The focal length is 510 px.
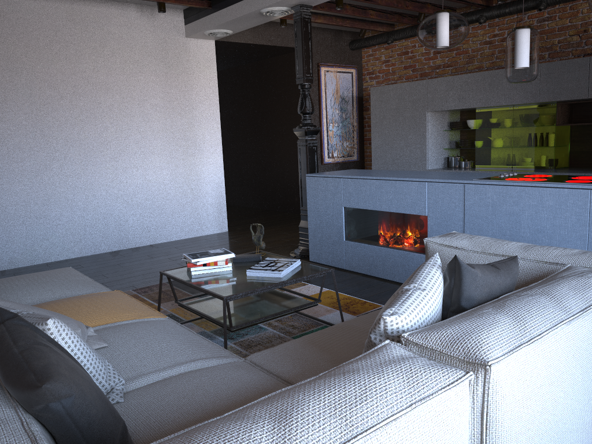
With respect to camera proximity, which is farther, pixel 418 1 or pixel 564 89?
pixel 418 1

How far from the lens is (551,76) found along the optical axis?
16.9 feet

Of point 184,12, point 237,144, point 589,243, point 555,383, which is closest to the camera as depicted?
point 555,383

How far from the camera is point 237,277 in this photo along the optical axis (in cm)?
294

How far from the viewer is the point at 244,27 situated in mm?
5714

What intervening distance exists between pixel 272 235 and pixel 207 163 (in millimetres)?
1234

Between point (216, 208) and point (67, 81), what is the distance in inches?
89.2

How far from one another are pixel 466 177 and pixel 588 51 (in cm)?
306

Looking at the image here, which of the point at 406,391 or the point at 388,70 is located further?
the point at 388,70

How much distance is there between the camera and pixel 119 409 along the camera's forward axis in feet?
5.01

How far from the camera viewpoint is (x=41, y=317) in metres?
1.43

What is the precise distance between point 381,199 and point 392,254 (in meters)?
0.44

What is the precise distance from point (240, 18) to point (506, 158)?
339 cm

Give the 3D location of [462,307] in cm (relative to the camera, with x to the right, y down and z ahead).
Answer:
(54, 26, 166)

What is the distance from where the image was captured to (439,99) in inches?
244

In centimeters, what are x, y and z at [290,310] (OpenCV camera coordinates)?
(-3, 48, 291)

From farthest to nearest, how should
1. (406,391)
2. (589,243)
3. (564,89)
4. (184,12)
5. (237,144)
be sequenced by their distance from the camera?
(237,144) > (184,12) > (564,89) > (589,243) > (406,391)

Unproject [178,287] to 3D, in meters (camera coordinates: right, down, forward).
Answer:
(-0.97, 0.51, 4.22)

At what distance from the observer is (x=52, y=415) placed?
3.66 feet

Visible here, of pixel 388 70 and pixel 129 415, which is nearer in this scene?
pixel 129 415

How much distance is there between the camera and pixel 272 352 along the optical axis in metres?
1.97

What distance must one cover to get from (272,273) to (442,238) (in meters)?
0.96

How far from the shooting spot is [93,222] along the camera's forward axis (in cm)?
568
